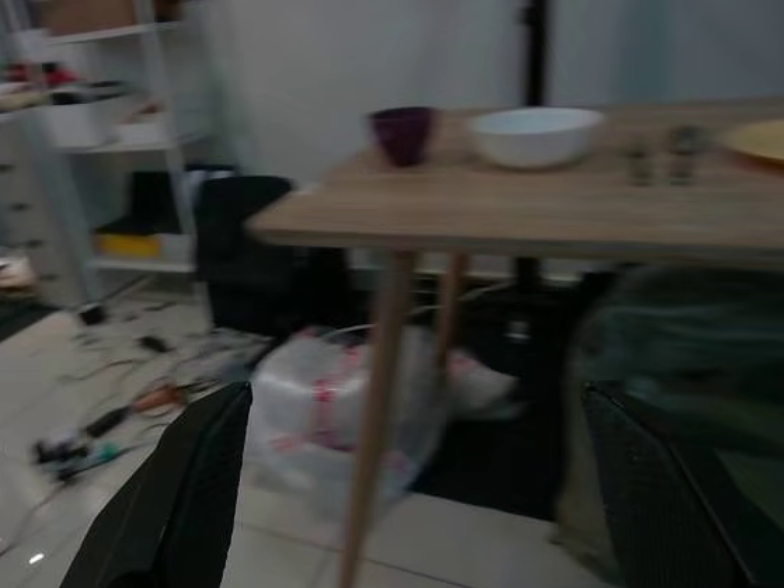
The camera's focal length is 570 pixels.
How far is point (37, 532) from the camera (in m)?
1.165
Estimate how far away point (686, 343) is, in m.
0.836
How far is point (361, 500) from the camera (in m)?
0.811
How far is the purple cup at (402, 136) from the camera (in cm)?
73.1
